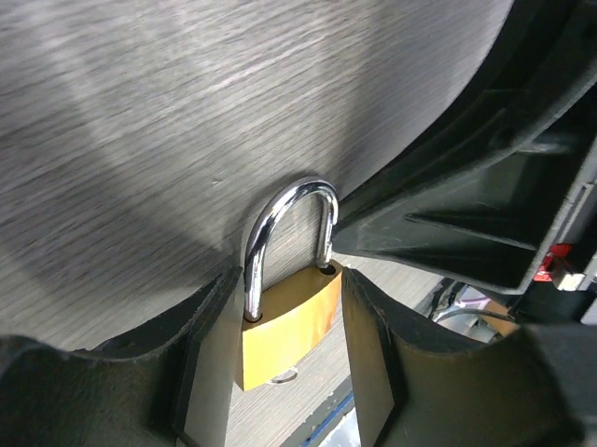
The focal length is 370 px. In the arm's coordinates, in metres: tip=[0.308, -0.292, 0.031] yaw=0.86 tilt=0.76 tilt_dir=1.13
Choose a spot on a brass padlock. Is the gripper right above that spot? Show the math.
Brass padlock: pixel (289, 318)
Going straight down, the gripper lands at: (265, 249)
Error right in the picture ≈ -0.002 m
Error up in the picture ≈ -0.030 m
Picture right, in the arm's axes = (cos(yaw), sin(yaw)) = (cos(0.86), sin(0.86)) = (0.652, 0.758)
Picture up, in the arm's axes = (-sin(yaw), cos(yaw)) = (-0.758, 0.652)
Move = error right × picture right + error up × picture up = -0.002 × (0.652, 0.758) + (-0.030) × (-0.758, 0.652) = (0.021, -0.021) m
Goal = tip + move = (0.308, -0.292) + (0.021, -0.021) = (0.329, -0.313) m
Distance to move = √(0.021² + (-0.021)²) = 0.030 m
Lined up (within 0.02 m)? 0.030 ≥ 0.02, so no
